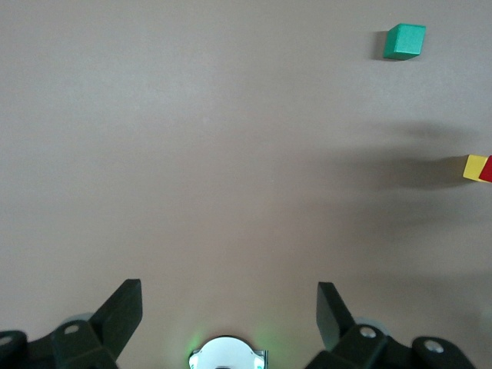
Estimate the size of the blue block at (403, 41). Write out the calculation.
Real size ≈ 6.3 cm
Endpoints: (386, 40), (422, 44)
Apparent size = √((422 − 386)² + (44 − 40)²) = 36 px
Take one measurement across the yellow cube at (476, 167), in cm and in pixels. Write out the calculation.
Real size ≈ 4.9 cm
Endpoints: (474, 180), (478, 156)
Apparent size = √((478 − 474)² + (180 − 156)²) = 24 px
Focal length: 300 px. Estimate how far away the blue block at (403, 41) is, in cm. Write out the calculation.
Distance from the camera = focal length × real size / apparent size = 300 × 6.3 / 36 = 52.5 cm
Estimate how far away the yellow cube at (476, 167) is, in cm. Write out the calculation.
Distance from the camera = focal length × real size / apparent size = 300 × 4.9 / 24 = 61.2 cm
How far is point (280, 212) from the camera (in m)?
0.668
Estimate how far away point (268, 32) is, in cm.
58.6
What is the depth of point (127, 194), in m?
0.668
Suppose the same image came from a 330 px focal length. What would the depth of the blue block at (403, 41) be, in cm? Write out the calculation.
Distance from the camera = focal length × real size / apparent size = 330 × 6.3 / 36 = 57.8 cm
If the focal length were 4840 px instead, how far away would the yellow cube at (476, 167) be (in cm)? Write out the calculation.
Distance from the camera = focal length × real size / apparent size = 4840 × 4.9 / 24 = 988.2 cm
